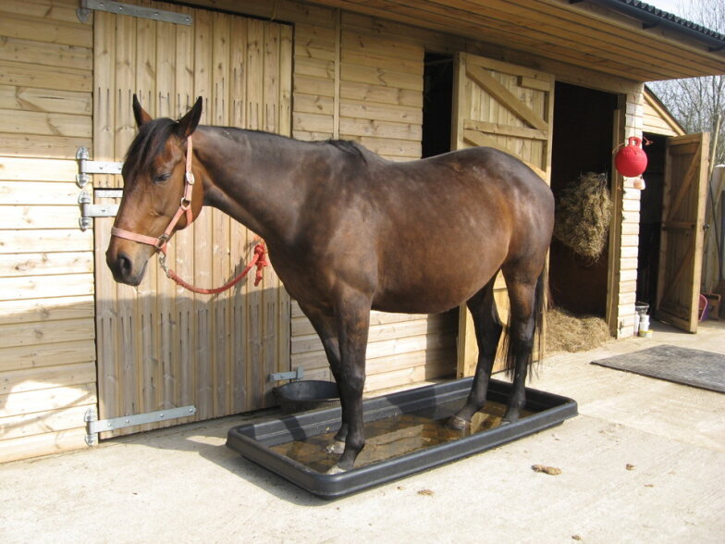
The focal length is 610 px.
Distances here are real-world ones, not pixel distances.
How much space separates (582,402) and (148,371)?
2833mm

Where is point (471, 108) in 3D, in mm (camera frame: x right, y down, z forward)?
(827, -1242, 4668)

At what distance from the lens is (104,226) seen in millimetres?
3223

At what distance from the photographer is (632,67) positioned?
18.2 feet

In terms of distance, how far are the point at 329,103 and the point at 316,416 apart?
2.00 meters

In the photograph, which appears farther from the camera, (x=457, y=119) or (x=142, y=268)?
(x=457, y=119)

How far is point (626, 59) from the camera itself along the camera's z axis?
5.31 meters

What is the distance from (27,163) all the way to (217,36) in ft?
4.16

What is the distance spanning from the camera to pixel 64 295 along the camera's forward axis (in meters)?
3.14

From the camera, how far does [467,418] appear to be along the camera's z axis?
3.61m

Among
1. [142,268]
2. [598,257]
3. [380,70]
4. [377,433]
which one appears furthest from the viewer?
[598,257]

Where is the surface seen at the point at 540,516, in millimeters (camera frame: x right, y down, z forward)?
(744, 1022, 2564)

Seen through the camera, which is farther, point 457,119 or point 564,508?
point 457,119

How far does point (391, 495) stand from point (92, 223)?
2.03 m

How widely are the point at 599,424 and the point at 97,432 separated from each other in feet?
9.55

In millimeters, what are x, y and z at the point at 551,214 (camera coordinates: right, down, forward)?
(1147, -351, 3723)

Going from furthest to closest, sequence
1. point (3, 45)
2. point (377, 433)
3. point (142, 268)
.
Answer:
point (377, 433), point (3, 45), point (142, 268)

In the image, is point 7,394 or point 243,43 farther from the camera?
point 243,43

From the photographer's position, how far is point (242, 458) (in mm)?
3156

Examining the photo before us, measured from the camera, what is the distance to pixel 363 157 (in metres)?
3.07

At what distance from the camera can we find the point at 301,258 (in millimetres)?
2801

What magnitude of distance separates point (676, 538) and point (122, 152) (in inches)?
124

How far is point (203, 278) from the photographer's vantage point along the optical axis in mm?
3600
